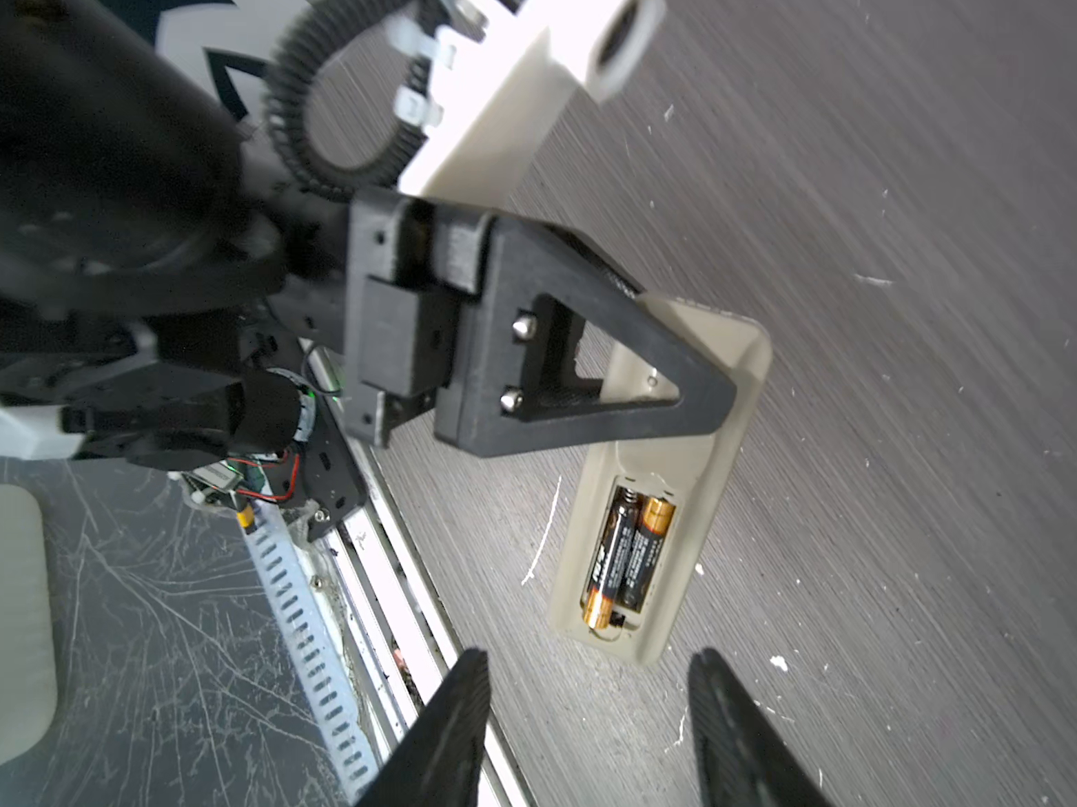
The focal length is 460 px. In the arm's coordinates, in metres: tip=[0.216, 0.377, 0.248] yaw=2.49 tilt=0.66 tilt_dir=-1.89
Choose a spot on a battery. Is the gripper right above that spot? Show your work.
Battery: pixel (651, 529)
Going straight down, the gripper lands at: (638, 590)
Offset right in the picture ~ 0.006 m
Offset up in the picture ~ 0.021 m
Picture right, in the arm's axes = (cos(yaw), sin(yaw)) = (cos(2.49), sin(2.49)) = (-0.795, 0.606)
Picture up, in the arm's axes = (-sin(yaw), cos(yaw)) = (-0.606, -0.795)
Move = offset right * picture right + offset up * picture up = 0.006 * (-0.795, 0.606) + 0.021 * (-0.606, -0.795) = (-0.017, -0.013) m
New position = tip + move = (0.216, 0.377) + (-0.017, -0.013) = (0.199, 0.364) m
Distance to move = sqrt((-0.017)**2 + (-0.013)**2) = 0.021 m
Lined up (within 0.02 m)? 0.021 >= 0.02, so no
